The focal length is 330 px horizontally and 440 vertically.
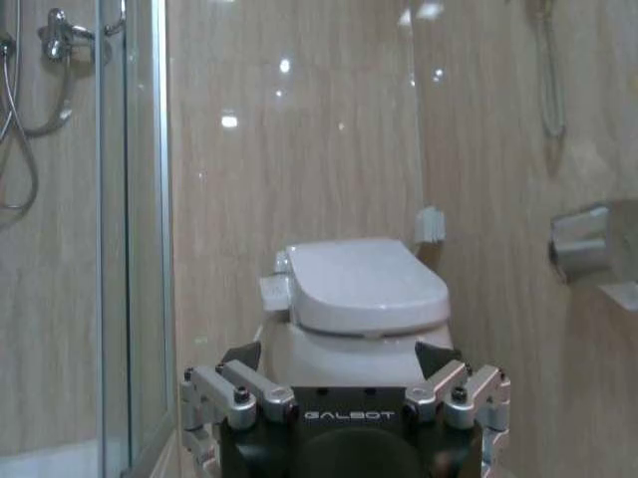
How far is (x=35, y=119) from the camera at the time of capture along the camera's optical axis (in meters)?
1.028

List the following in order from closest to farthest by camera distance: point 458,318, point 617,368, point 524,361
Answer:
point 617,368
point 524,361
point 458,318

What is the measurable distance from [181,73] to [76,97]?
33.8 centimetres

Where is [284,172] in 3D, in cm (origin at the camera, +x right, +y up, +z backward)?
(-14.4, 19.6, -121.2)

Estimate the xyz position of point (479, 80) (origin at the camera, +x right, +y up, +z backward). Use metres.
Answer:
(0.483, 0.375, -0.996)

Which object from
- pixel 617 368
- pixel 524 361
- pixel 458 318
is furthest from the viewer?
pixel 458 318

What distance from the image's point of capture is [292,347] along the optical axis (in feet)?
2.385

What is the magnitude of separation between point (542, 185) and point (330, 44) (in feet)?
2.845

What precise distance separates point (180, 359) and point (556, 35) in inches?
49.45

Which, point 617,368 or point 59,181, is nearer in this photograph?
point 617,368

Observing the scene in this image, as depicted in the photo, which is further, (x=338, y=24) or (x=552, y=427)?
(x=338, y=24)

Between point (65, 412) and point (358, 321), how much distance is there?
96.5cm

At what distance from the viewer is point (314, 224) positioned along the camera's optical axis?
3.992 feet

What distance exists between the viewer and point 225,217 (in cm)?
114.8

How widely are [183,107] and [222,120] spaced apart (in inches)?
5.39

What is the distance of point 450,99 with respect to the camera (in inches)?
44.73

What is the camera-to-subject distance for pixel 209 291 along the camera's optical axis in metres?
1.115

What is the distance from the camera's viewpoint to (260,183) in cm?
118.8

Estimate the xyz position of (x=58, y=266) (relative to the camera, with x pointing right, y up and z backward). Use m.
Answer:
(-0.827, -0.057, -1.003)

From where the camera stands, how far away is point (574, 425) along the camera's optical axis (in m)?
0.740

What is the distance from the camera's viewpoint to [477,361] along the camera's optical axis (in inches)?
41.11

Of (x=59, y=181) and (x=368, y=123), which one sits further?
(x=368, y=123)

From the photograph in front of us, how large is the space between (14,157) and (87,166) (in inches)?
7.73
